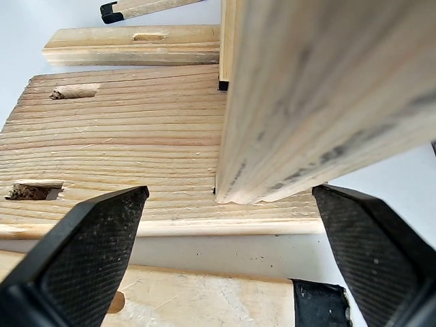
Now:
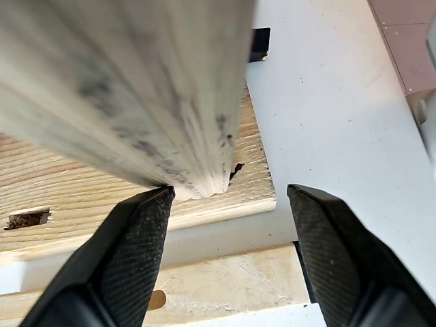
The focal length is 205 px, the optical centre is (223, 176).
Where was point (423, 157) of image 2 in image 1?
out of view
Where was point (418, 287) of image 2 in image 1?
on the gripper
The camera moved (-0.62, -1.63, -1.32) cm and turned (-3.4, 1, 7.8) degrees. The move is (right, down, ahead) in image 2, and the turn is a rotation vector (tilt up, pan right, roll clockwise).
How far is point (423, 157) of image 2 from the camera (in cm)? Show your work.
Match in image 1: out of view, so can't triangulate
Estimated depth: about 16.8 cm
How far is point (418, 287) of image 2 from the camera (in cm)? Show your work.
Match in image 1: it moves with the camera, so can't triangulate
Estimated depth: about 5.0 cm
